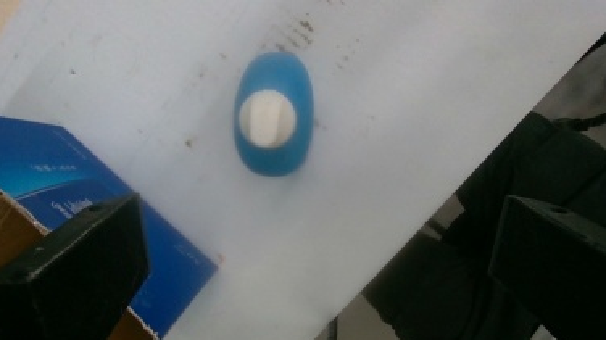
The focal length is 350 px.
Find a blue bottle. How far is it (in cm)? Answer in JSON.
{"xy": [274, 103], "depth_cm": 19.4}
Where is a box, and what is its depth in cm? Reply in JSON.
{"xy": [23, 176], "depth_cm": 27.3}
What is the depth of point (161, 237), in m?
0.365
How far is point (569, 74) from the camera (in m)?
0.932
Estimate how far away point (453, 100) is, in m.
0.368
